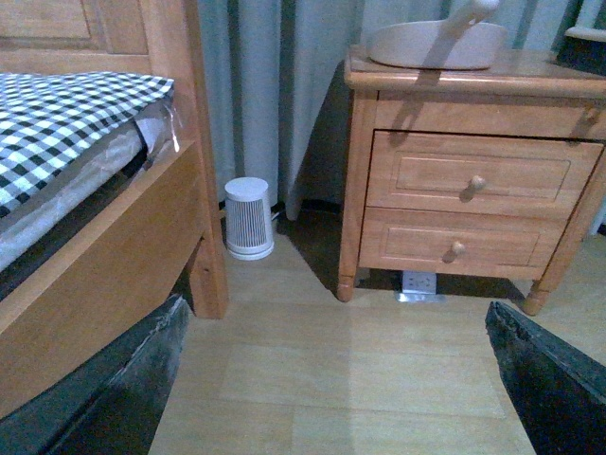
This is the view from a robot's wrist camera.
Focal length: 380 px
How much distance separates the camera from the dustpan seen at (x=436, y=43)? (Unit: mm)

579mm.

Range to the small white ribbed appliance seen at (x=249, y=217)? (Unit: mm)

916mm.

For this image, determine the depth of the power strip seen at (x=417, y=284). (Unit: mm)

898mm.

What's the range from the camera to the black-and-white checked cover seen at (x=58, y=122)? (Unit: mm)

344mm.

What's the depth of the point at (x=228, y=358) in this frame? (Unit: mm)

740mm.

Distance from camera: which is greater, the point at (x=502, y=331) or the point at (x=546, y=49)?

The point at (x=546, y=49).

